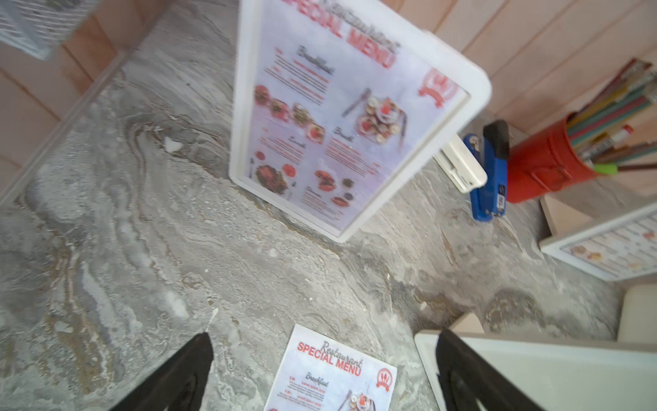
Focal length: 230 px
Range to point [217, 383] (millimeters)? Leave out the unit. 235
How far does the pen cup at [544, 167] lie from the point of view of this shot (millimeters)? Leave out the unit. 328
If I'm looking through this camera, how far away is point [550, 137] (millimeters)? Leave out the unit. 321
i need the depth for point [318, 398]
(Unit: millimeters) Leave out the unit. 254
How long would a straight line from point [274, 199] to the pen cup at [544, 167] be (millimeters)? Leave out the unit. 381
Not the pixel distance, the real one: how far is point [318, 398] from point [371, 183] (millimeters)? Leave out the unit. 227
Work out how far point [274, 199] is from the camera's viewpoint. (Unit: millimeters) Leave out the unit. 285
